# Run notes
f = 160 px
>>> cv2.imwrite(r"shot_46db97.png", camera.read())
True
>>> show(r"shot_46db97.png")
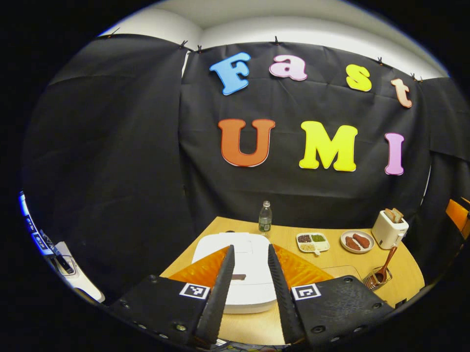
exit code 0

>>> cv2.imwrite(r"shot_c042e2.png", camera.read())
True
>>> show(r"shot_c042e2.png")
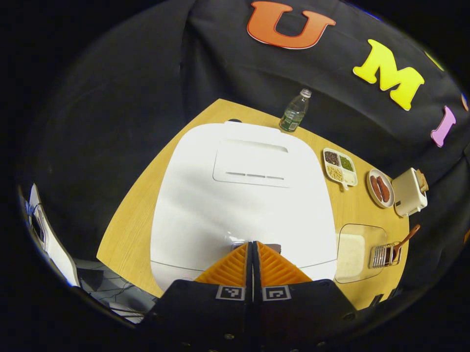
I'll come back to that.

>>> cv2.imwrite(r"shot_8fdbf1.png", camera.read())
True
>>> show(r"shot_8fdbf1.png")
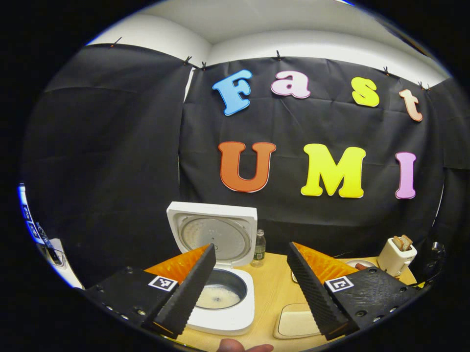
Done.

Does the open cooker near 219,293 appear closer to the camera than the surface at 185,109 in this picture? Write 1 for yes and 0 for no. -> 1
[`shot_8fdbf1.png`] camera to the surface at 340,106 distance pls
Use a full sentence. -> The range from the camera to the surface at 340,106 is 60.7 centimetres.
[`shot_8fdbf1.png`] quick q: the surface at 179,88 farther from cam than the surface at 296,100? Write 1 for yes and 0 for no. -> 1
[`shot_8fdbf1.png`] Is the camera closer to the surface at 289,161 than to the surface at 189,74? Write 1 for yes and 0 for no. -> 1
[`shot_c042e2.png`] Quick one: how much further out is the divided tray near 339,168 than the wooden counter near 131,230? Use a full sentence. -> The divided tray near 339,168 sits deeper in the scene than the wooden counter near 131,230, by 16.5 centimetres.
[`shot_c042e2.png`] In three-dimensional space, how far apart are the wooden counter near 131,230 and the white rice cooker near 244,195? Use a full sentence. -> The distance separating the wooden counter near 131,230 and the white rice cooker near 244,195 is roughly 28.9 centimetres.
